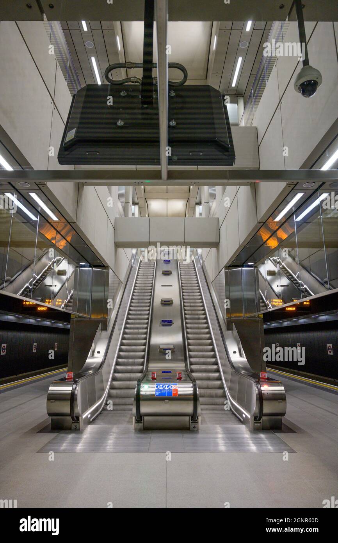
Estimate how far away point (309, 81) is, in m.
3.12
